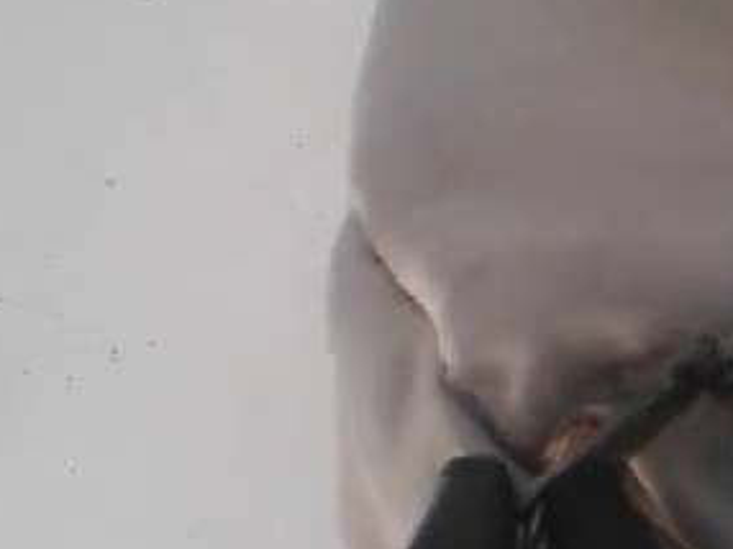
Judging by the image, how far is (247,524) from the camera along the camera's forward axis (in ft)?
1.23

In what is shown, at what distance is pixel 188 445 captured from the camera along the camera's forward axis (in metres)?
0.38

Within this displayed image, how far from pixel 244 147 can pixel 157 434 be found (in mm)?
97

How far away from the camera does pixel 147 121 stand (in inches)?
14.42

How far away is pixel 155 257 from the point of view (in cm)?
37.5

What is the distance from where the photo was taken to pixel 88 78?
0.38 m

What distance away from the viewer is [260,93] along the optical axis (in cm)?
33.7

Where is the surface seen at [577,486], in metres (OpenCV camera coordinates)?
(0.018, 0.018, 0.107)

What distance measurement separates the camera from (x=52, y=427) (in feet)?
1.37

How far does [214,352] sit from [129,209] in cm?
5.0

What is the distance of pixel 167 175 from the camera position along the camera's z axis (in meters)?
0.36

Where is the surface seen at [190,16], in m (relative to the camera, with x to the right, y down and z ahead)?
(-0.047, -0.070, 0.348)

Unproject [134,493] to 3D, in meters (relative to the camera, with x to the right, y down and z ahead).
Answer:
(-0.070, 0.066, 0.400)

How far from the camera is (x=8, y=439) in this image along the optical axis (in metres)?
0.43
